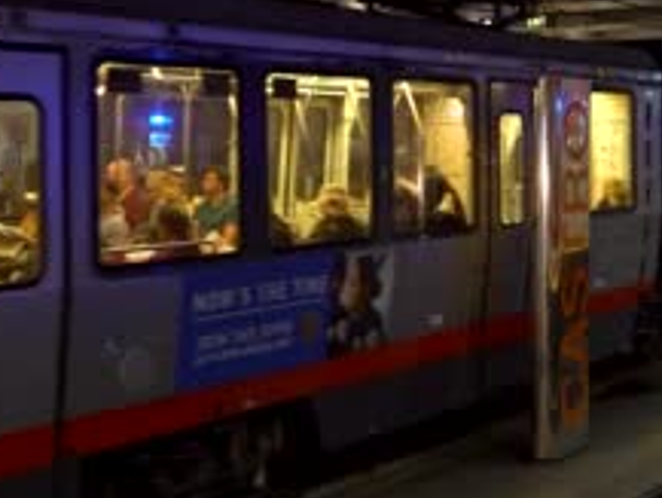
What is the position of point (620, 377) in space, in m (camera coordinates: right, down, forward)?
(2.46, 1.08, 10.91)

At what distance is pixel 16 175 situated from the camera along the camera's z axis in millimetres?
5343

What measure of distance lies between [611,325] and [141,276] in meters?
5.45

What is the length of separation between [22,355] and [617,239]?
240 inches

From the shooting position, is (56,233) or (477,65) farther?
(477,65)

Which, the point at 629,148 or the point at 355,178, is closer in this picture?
the point at 355,178

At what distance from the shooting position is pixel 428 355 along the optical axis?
26.0 feet

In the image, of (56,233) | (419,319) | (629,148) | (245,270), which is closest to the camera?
(56,233)

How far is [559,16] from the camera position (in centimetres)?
2890

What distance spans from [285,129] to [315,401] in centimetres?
150

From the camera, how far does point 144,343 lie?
5.90 meters

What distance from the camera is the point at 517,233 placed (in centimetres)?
868

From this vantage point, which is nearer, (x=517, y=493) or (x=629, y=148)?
(x=517, y=493)

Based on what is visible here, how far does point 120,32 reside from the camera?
5.71 m

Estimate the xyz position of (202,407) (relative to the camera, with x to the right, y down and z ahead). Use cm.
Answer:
(-62, 77, 629)

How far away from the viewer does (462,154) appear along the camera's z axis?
26.6 feet

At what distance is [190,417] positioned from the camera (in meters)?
6.21

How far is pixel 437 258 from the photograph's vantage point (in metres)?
7.91

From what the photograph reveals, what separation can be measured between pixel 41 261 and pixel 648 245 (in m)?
6.65

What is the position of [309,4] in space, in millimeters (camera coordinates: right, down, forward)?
(-118, -1351, 6968)

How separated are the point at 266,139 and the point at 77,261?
1429 millimetres

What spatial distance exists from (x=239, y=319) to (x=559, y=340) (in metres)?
2.43

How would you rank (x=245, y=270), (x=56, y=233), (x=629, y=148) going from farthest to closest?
(x=629, y=148) → (x=245, y=270) → (x=56, y=233)
